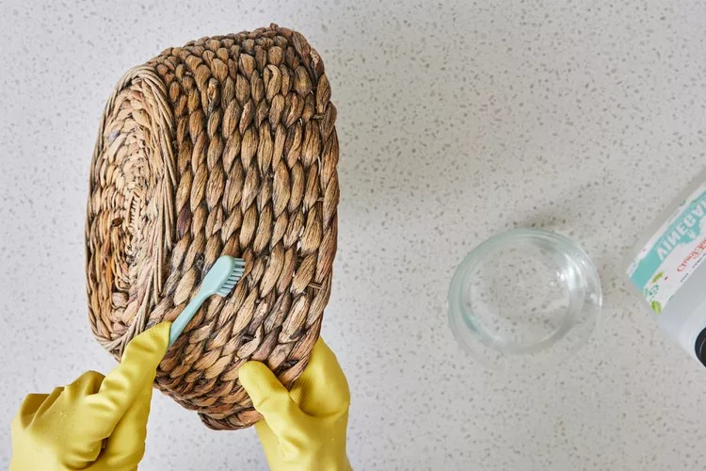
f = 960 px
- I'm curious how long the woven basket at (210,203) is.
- 0.27 m end to end.
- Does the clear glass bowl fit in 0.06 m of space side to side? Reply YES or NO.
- NO
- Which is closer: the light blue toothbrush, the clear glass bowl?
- It looks like the light blue toothbrush is nearer.
